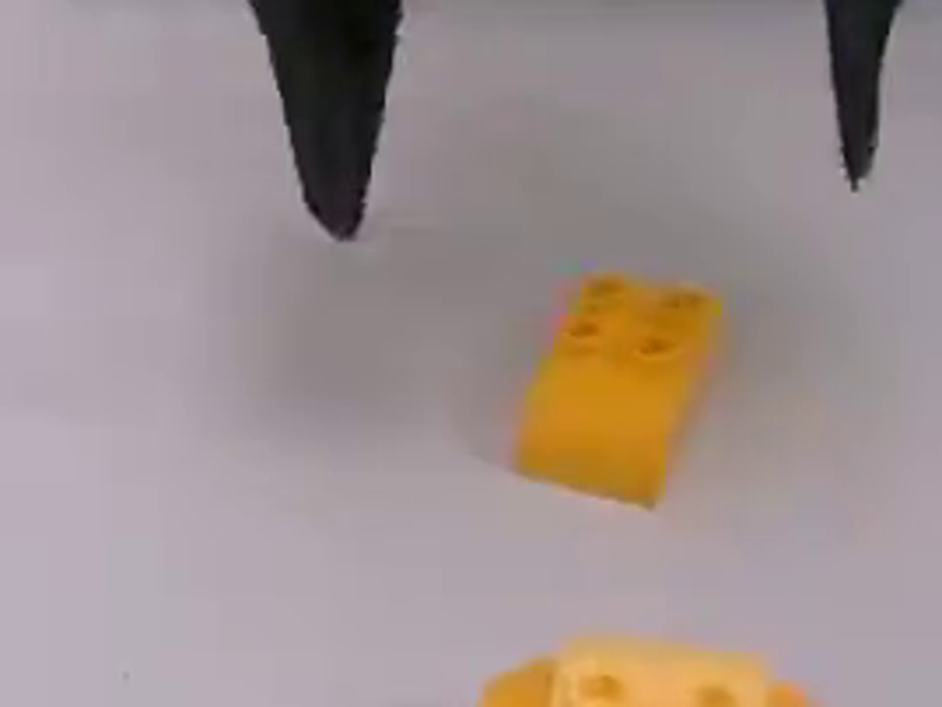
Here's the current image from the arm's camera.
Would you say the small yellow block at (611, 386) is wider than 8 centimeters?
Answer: Nope
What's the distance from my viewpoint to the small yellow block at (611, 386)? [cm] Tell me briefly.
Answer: Along the camera's viewing axis, the small yellow block at (611, 386) is 29 centimeters out.
